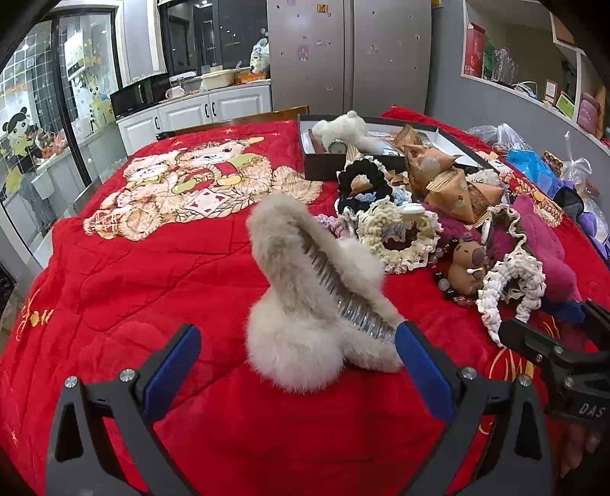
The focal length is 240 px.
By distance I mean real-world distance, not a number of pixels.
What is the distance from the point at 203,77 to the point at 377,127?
62.91 inches

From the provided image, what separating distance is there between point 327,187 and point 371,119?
25.8cm

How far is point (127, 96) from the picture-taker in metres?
1.15

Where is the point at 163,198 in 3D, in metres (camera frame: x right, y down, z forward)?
(-0.183, -0.078, 0.272)

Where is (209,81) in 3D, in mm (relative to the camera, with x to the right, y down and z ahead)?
(-666, -1299, 1291)

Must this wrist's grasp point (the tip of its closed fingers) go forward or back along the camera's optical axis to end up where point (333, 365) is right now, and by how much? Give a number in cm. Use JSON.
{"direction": "back", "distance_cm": 3.1}

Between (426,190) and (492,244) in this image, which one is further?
(426,190)

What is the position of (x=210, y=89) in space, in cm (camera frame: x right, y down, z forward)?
(-65.4, -122.2, 131.8)

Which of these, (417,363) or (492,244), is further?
(492,244)

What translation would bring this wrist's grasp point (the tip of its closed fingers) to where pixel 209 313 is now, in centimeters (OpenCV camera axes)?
(-6.3, 0.6, 2.4)

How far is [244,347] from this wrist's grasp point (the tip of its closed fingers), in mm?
41

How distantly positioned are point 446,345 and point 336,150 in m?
0.26

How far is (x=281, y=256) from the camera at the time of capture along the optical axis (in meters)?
0.09

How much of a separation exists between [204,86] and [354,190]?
1.82 meters

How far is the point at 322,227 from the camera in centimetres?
11.7

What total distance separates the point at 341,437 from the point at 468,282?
14.2 centimetres

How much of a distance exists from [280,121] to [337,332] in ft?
1.68

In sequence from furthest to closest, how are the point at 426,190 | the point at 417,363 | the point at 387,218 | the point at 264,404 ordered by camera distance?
the point at 426,190 → the point at 387,218 → the point at 264,404 → the point at 417,363

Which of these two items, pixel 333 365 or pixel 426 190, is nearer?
pixel 333 365

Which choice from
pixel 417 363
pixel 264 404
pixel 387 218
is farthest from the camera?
pixel 387 218

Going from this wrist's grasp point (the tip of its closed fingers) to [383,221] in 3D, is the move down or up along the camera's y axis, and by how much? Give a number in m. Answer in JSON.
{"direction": "up", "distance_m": 0.060}

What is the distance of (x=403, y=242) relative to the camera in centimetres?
18.5

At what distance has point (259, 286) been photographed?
17.2cm

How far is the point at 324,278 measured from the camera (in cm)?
11.5

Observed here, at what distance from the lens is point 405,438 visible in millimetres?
91

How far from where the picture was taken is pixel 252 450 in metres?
0.09

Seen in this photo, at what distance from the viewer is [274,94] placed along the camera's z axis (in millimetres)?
1041
